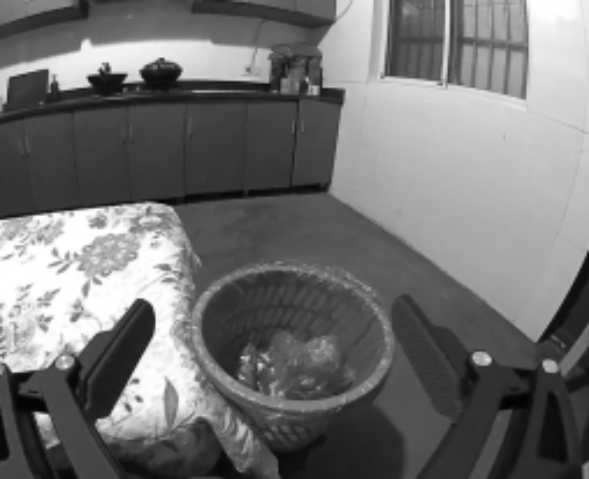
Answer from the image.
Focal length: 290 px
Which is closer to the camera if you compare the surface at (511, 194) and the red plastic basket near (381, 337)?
red plastic basket near (381, 337)
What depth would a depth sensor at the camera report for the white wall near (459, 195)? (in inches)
51.1
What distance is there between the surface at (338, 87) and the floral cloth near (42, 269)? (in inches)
87.7
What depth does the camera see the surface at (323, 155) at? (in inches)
85.7
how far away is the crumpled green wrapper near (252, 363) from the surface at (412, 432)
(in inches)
23.3
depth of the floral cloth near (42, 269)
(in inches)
14.3
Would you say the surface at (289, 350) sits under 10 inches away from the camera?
Nope.
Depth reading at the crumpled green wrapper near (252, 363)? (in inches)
17.4
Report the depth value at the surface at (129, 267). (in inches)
16.8
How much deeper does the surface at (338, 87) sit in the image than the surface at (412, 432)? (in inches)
53.9
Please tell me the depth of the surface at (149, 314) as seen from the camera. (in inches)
4.2
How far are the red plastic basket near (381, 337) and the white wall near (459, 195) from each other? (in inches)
48.6
